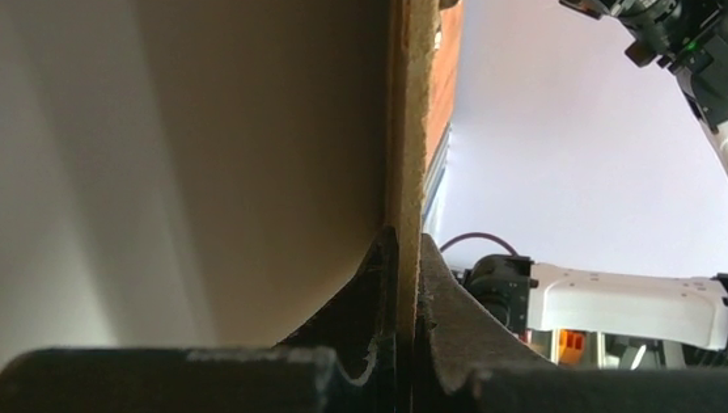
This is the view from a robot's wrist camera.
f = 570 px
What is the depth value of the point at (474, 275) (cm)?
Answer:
61.1
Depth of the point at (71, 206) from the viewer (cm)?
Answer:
16.5
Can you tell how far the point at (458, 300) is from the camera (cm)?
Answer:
9.7
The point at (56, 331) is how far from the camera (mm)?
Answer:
168
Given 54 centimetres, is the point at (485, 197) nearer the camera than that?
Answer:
no
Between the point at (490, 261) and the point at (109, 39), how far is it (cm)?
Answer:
51.3
